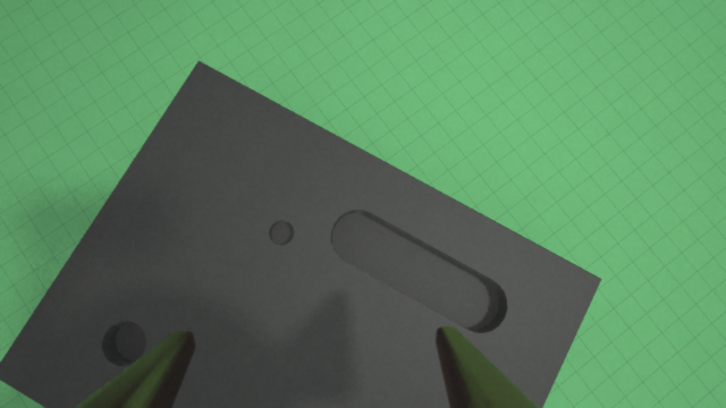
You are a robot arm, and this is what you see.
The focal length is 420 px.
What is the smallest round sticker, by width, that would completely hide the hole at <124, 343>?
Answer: 2 cm
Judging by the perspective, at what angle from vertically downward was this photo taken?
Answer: 8 deg
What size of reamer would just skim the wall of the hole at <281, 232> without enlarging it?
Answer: 1 cm
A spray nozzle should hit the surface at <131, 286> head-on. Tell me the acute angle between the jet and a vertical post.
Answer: 0 deg
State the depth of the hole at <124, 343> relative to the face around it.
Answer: 1 cm
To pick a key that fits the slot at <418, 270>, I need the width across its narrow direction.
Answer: 2 cm
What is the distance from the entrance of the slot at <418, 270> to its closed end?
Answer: 1 cm
